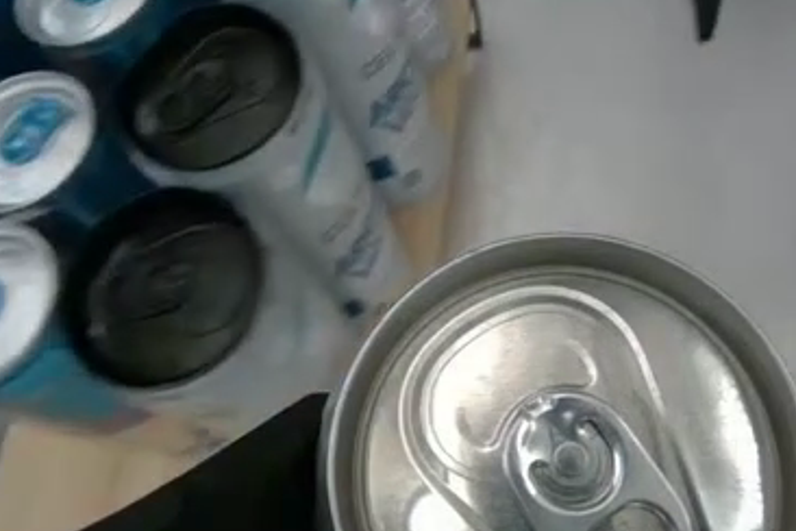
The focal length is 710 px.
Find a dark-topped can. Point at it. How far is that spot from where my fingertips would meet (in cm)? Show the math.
Where the fingertips would meet: at (528, 424), depth ≈ 11.0 cm
Dark-topped can: at (203, 325), depth ≈ 16.6 cm
Forward = object depth - fingertip depth = 16.6 - 11.0 = 5.6 cm
Right of the fingertips ≈ -7.2 cm
Down from the fingertips ≈ -1.3 cm
Total distance = √(forward² + right² + down²) = √(5.6² + (-7.2)² + (-1.3)²) = 9.2 cm
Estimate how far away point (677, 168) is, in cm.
38.2
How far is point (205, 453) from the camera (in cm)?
31.1
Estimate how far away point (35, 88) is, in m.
0.227
